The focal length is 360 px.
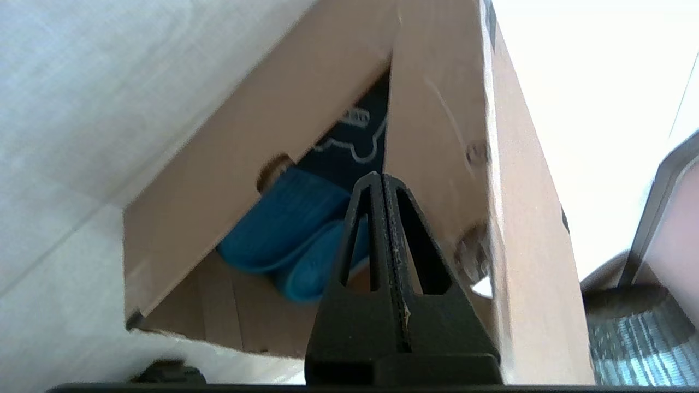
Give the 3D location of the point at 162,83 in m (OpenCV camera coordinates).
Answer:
(-0.134, -0.084, 0.251)

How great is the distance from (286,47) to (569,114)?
0.43 metres

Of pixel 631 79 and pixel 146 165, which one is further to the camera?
pixel 631 79

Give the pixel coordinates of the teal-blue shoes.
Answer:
(284, 218)

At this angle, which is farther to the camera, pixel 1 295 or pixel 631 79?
pixel 631 79

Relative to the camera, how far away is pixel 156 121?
26.6 centimetres

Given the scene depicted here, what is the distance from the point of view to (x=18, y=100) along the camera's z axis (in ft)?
0.73

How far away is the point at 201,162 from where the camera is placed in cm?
26.1

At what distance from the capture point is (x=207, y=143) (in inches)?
10.47

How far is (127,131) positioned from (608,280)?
52.98 inches

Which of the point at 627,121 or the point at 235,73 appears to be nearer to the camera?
the point at 235,73

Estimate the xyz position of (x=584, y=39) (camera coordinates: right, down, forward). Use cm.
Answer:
(27.6, -19.2, 41.2)

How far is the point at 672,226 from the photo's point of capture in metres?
0.84

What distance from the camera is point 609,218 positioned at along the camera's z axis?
806mm

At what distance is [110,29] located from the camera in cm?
22.0

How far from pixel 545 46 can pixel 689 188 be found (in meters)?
0.62

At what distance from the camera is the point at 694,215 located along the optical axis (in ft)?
2.54

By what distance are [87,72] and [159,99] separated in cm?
4.4
